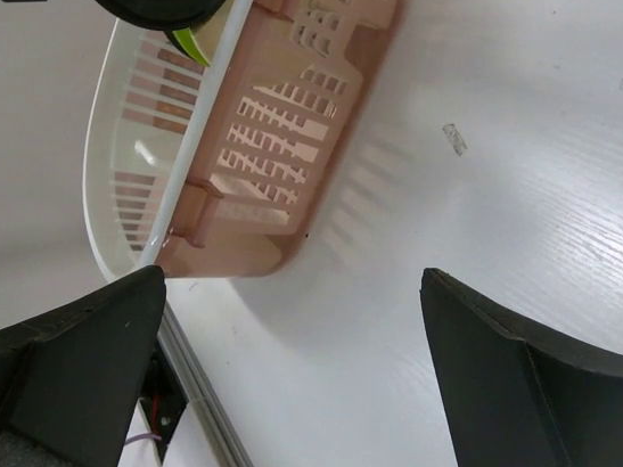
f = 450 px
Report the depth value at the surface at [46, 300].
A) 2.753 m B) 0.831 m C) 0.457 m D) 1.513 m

B

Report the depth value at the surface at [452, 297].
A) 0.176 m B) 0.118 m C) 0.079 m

B

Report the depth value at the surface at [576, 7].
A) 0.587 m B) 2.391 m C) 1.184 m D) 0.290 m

D

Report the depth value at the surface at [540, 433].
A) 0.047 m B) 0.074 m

B

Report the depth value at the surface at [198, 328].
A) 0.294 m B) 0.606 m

B

